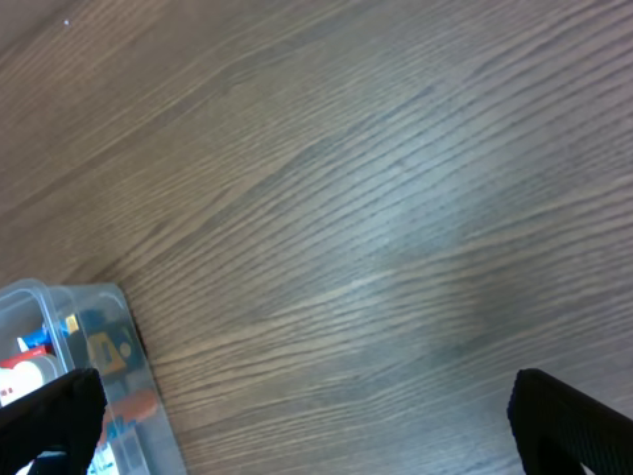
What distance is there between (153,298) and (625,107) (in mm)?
419

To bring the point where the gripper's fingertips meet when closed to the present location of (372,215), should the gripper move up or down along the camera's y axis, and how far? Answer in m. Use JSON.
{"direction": "up", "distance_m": 0.052}

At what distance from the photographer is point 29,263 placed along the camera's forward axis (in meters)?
0.452

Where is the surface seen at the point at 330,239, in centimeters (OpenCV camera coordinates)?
(1.1, 0.2, 36.4)

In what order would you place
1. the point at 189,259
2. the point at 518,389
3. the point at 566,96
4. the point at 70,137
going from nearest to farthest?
the point at 518,389
the point at 566,96
the point at 189,259
the point at 70,137

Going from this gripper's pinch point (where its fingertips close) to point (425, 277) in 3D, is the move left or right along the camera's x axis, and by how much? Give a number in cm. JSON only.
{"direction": "right", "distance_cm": 9.0}

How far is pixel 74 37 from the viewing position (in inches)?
17.08

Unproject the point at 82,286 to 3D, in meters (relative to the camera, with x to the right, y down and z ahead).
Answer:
(-0.207, 0.044, 0.370)

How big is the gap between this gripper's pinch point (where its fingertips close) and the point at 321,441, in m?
0.307

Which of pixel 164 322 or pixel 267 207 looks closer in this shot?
pixel 267 207

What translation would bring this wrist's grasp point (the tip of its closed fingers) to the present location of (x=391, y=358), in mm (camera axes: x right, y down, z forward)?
(64, 64, 257)

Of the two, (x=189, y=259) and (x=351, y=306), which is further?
(x=189, y=259)

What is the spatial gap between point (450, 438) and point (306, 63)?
33.0 centimetres

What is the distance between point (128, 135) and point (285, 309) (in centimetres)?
23.3

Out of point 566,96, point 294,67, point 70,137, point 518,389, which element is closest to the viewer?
point 518,389

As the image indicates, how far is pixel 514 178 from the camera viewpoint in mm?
326

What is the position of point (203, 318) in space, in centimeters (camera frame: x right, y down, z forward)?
(-10.6, 7.6, 39.6)

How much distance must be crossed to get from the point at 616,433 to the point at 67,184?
0.489 m

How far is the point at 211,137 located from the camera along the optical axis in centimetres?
39.3

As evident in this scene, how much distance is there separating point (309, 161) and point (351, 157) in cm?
3.7

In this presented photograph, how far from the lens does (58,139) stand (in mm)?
440

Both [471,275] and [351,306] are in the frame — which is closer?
[471,275]

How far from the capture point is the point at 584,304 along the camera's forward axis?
0.315 meters

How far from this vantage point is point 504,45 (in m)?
0.327

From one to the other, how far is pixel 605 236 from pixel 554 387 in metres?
0.281

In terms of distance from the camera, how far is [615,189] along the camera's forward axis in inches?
12.17

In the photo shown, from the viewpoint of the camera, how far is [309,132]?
368 mm
